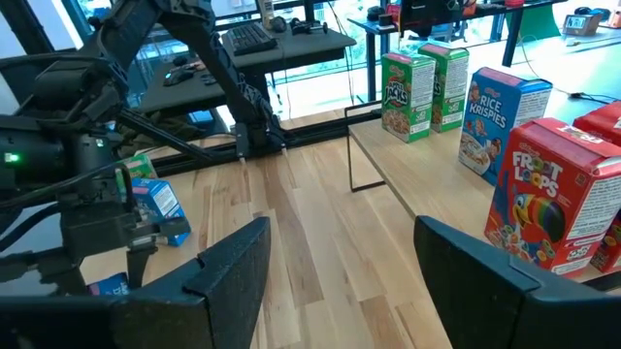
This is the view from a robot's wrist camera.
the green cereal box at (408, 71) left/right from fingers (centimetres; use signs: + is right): +11
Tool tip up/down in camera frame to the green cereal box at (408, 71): up
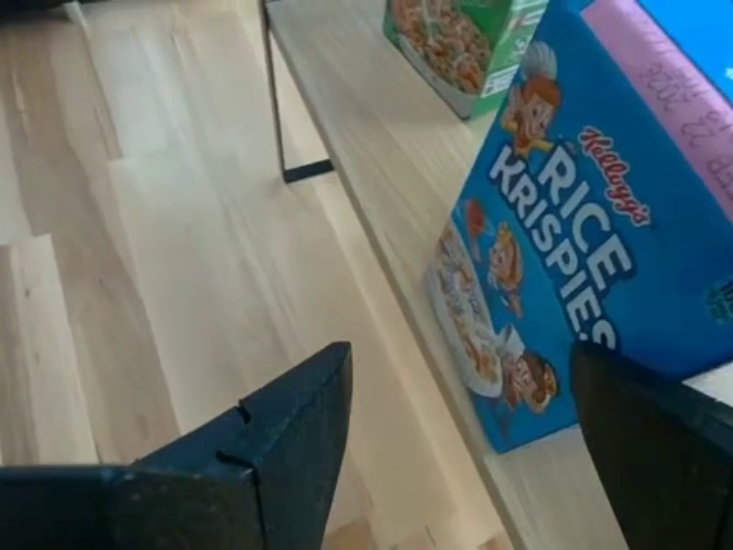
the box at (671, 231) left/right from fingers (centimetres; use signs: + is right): +3
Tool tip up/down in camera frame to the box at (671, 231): up
